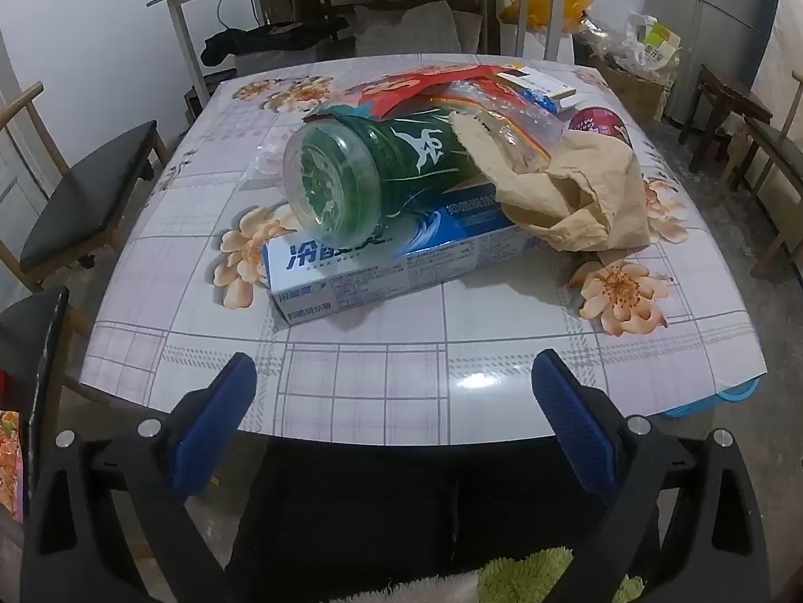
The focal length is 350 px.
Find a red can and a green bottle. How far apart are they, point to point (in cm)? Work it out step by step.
Red can: pixel (604, 121), depth: about 25.1 cm
Green bottle: pixel (354, 172), depth: about 15.8 cm
Difference across the image: about 22.3 cm
Depth difference = 25.1 - 15.8 = 9.3 cm
Total distance = sqrt(difference across the image^2 + depth difference^2) = sqrt(22.3^2 + 9.3^2) = 24.2 cm
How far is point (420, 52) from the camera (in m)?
1.199
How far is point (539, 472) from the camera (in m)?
0.190
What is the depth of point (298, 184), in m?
0.184
